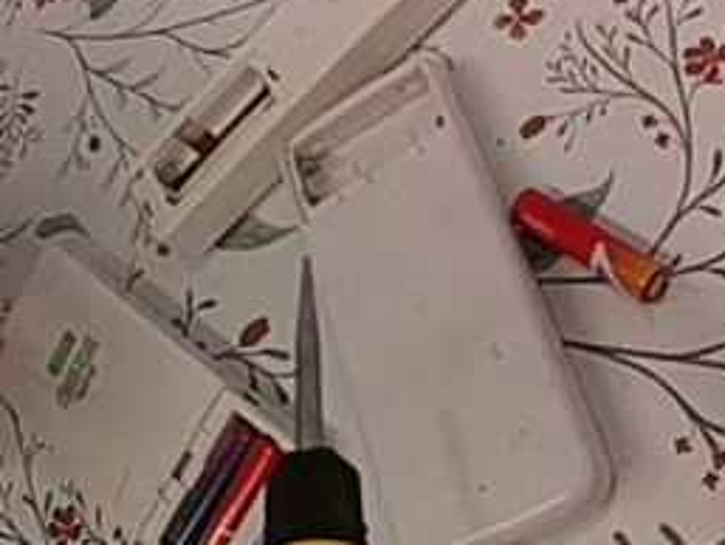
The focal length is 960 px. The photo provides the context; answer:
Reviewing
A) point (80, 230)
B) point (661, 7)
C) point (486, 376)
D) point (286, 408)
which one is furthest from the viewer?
point (80, 230)

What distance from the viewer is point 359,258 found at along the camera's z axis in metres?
0.249

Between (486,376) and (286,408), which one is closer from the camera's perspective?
(486,376)

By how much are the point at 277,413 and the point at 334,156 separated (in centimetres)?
7.6

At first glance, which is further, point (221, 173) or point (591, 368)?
point (221, 173)

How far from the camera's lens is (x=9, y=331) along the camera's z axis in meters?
0.319

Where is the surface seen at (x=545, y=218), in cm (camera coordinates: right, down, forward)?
(4.5, -1.3, 23.3)

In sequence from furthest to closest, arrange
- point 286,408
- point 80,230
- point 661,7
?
point 80,230, point 286,408, point 661,7

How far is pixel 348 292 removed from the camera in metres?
0.248

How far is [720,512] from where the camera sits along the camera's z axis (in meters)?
0.199

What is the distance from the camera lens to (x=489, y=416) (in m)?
0.216

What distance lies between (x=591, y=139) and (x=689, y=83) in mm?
30

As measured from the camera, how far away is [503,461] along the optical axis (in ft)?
0.693

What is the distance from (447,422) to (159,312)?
0.402 feet

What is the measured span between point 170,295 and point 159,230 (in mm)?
25

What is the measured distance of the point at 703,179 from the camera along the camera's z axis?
224 mm

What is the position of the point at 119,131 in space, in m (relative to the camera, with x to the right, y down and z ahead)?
(-0.089, -0.052, 0.345)

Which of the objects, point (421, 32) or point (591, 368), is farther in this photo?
point (421, 32)

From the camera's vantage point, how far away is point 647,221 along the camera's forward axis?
0.229 meters

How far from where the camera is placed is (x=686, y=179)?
22.7 centimetres

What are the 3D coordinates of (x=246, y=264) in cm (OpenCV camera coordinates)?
(-3.5, -0.3, 29.3)

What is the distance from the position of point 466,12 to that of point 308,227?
0.263ft
